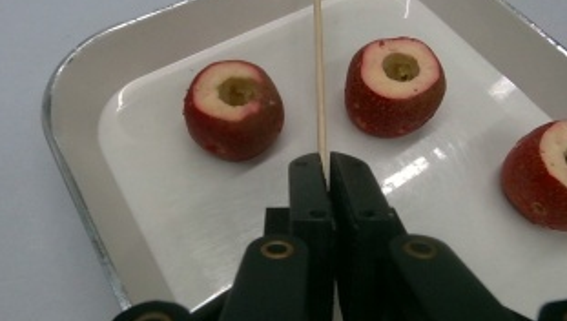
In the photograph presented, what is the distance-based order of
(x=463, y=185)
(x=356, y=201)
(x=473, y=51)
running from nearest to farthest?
(x=356, y=201) → (x=463, y=185) → (x=473, y=51)

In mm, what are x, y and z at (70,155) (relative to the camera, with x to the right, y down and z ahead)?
(-57, -1, 105)

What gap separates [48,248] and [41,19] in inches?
3.64

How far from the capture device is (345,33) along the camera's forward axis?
150 millimetres

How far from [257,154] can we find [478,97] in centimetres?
8.1

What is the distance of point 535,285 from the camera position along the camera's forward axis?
0.108 metres

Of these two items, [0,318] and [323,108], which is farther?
[323,108]

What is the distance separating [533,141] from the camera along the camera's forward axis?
0.108 meters

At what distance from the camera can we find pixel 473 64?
0.146 metres

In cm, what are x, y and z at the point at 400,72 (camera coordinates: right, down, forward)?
(3.7, -2.8, 12.6)

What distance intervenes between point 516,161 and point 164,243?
0.101 m

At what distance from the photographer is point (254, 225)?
112 millimetres

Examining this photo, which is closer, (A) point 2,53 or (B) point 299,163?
(B) point 299,163

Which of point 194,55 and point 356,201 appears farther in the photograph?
point 194,55

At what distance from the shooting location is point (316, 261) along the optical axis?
2.89 inches

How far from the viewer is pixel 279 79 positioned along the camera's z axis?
0.453 ft

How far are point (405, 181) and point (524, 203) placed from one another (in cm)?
3.3

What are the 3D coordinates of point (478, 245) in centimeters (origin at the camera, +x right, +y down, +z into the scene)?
(5.6, 2.4, 11.3)

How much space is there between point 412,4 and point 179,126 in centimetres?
10.5

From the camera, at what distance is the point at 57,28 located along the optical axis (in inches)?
5.83

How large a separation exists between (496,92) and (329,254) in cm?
10.3

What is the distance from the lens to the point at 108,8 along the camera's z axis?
15.4 cm

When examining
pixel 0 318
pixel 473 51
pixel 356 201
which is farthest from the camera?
pixel 473 51
